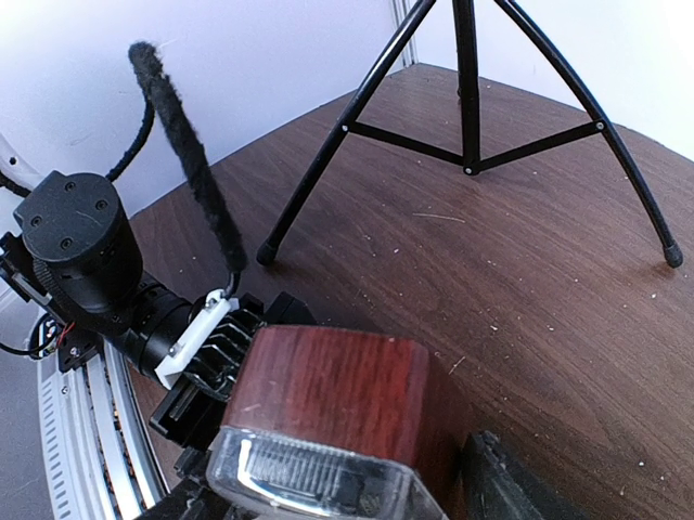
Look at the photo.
The estimated depth of the surface at x=311, y=288 from the camera is 34.1cm.
Of the surface at x=371, y=306 and the surface at x=191, y=278, the one nearer the lens is the surface at x=371, y=306.
The z-distance from the camera to the surface at x=79, y=189 is 15.2cm.
Taking depth into account, the surface at x=191, y=278 and the surface at x=79, y=189 are 24.5cm apart.
Looking at the surface at x=508, y=172 and the surface at x=386, y=148, the one further back is the surface at x=386, y=148.
